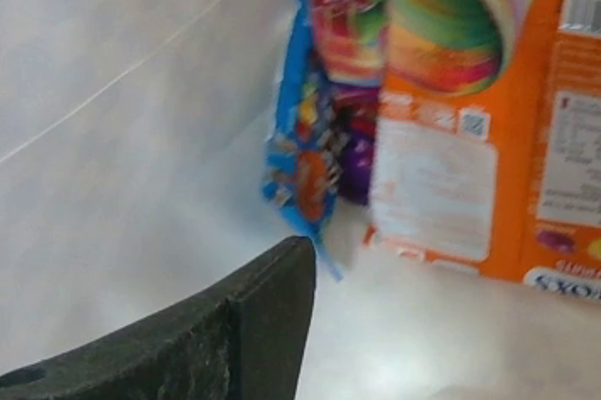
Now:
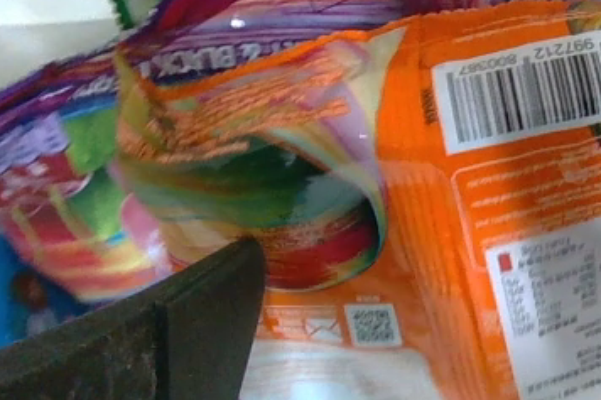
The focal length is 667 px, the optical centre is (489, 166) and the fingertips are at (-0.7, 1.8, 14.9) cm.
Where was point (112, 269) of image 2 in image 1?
[359, 62]
